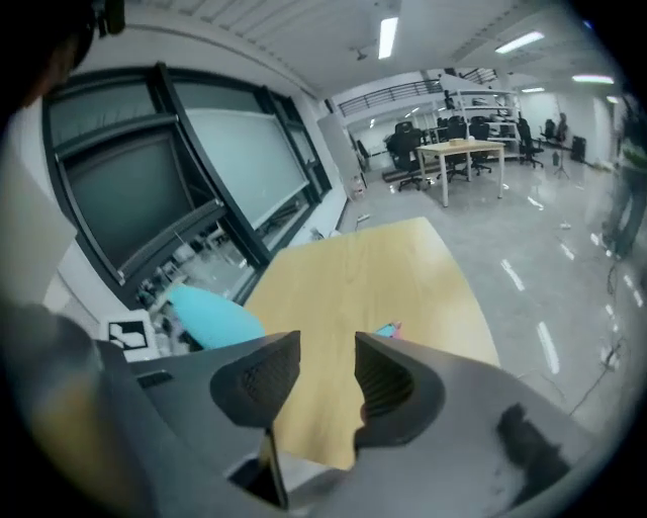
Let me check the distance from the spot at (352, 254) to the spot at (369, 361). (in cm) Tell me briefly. Estimated: 39.3 centimeters.
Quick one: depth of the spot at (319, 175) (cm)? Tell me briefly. Roughly 312.5 centimeters.
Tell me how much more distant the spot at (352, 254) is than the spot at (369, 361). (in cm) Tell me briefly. Estimated 38.2 centimeters.
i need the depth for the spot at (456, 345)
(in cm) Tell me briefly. Around 17.7 centimeters.
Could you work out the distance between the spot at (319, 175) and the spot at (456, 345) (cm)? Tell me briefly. About 357.1 centimeters.
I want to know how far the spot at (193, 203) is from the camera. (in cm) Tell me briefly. Somewhere near 102.9 centimeters.
